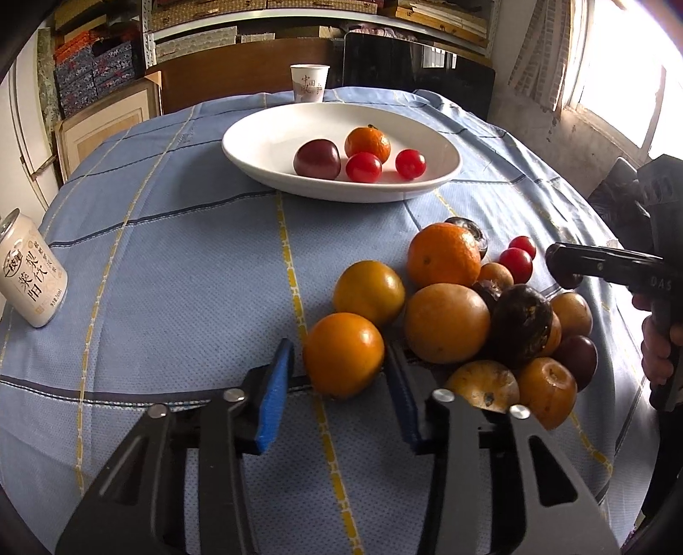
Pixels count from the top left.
Question: If pixel rows were numbered from the bottom of the photo upward, which of the orange fruit at (344, 354) or the paper cup at (310, 83) would sit on a higher-numbered row?
Answer: the paper cup

Question: Flicking between left and right images of a stereo camera here, which would appear to jump more: the orange fruit at (344, 354) or the paper cup at (310, 83)?
Answer: the orange fruit

Question: If you slide a card upward over the picture from the bottom, which of the mandarin at (368, 143) or the orange fruit at (344, 354) disappears sooner?
Answer: the orange fruit

